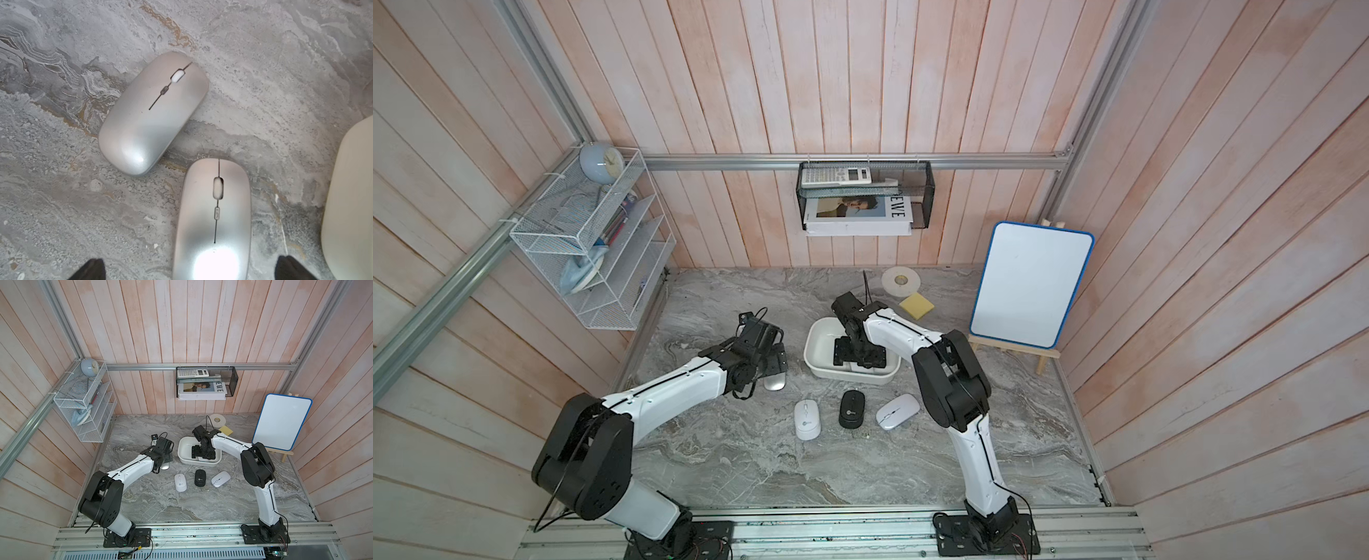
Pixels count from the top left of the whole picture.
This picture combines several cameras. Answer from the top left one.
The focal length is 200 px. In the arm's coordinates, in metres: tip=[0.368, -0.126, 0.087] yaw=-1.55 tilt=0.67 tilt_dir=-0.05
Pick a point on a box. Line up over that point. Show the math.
Box: at (358, 214)
Where the gripper would land: (186, 239)
Gap right in the picture ~ 0.101 m
Gap up in the picture ~ 0.019 m
Picture right, in the arm's axes = (cos(yaw), sin(yaw)) = (cos(-1.55), sin(-1.55)) = (0.021, -1.000)
Picture up, in the arm's axes = (-sin(yaw), cos(yaw)) = (1.000, 0.021)
Move = gap right * picture right + gap up * picture up = 0.101 * (0.021, -1.000) + 0.019 * (1.000, 0.021) = (0.021, -0.101) m
Goal = tip + move = (0.368, -0.126) + (0.021, -0.101) = (0.389, -0.227) m
Length of the move = sqrt(0.021**2 + (-0.101)**2) = 0.103 m
Lined up before the move (within 0.02 m)? 0.103 >= 0.02, so no
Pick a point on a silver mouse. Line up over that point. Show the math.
Silver mouse: at (212, 233)
Where the gripper would land: (186, 239)
Gap right in the picture ~ 0.019 m
Gap up in the picture ~ 0.004 m
Picture right, in the arm's axes = (cos(yaw), sin(yaw)) = (cos(-1.55), sin(-1.55)) = (0.021, -1.000)
Picture up, in the arm's axes = (-sin(yaw), cos(yaw)) = (1.000, 0.021)
Move = gap right * picture right + gap up * picture up = 0.019 * (0.021, -1.000) + 0.004 * (1.000, 0.021) = (0.004, -0.019) m
Goal = tip + move = (0.368, -0.126) + (0.004, -0.019) = (0.372, -0.145) m
Length of the move = sqrt(0.004**2 + (-0.019)**2) = 0.019 m
Lined up before the move (within 0.02 m)? 0.019 < 0.02, so yes
